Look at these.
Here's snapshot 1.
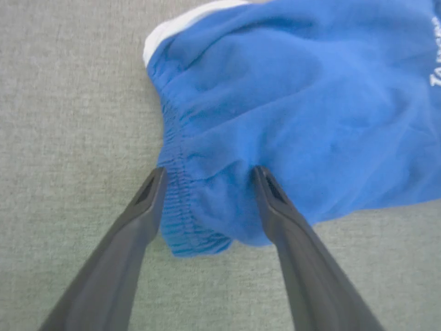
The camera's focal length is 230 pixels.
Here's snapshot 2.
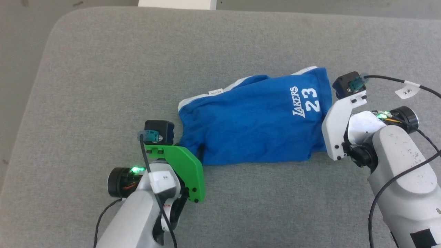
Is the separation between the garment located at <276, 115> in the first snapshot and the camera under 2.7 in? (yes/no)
No.
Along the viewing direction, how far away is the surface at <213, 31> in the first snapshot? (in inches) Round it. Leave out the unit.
5
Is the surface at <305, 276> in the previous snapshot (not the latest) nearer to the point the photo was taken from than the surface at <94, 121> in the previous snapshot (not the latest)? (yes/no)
Yes.
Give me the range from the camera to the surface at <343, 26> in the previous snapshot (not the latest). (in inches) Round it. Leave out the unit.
6
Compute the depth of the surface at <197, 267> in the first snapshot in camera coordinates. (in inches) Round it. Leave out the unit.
5
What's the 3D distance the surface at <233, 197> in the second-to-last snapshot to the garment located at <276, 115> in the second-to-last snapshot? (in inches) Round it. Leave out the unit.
2
